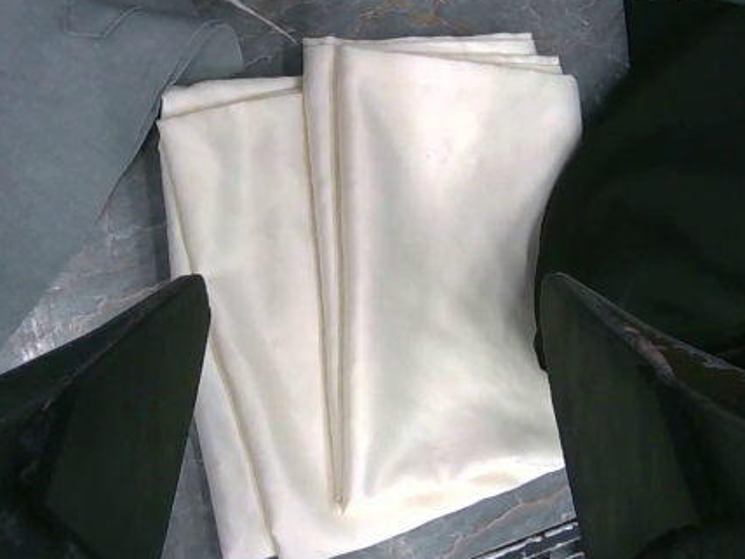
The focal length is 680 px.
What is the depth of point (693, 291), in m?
0.36
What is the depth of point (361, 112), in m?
0.33
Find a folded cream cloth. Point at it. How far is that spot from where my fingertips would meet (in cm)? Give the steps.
Where the fingertips would meet: at (370, 285), depth ≈ 14.9 cm
Folded cream cloth: at (371, 234), depth ≈ 33.6 cm
Ahead = object depth - fingertip depth = 33.6 - 14.9 = 18.7 cm
Right of the fingertips ≈ -0.3 cm
Down from the fingertips ≈ -0.1 cm
Distance = √(ahead² + right² + down²) = √(18.7² + (-0.3)² + (-0.1)²) = 18.7 cm
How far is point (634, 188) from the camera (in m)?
0.36
